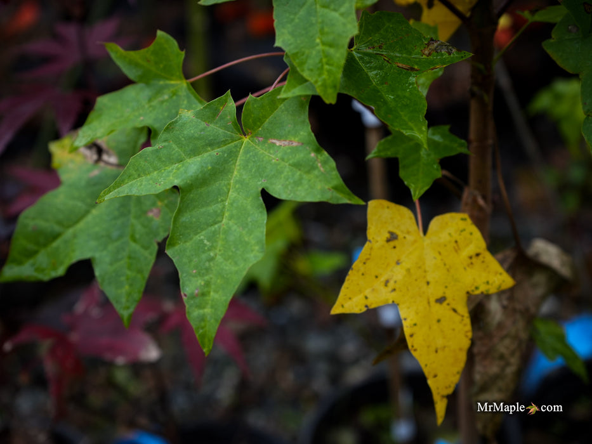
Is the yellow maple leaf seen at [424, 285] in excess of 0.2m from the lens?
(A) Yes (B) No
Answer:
(A) Yes
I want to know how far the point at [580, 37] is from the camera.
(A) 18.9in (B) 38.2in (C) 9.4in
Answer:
(C) 9.4in
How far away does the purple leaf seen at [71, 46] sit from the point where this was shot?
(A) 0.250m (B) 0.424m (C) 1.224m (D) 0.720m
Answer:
(B) 0.424m
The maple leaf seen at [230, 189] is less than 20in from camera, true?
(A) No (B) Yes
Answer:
(B) Yes
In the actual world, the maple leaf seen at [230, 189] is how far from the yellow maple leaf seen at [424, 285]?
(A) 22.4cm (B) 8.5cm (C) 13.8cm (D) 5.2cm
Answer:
(B) 8.5cm
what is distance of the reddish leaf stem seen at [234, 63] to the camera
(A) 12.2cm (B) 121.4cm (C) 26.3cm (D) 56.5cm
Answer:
(C) 26.3cm
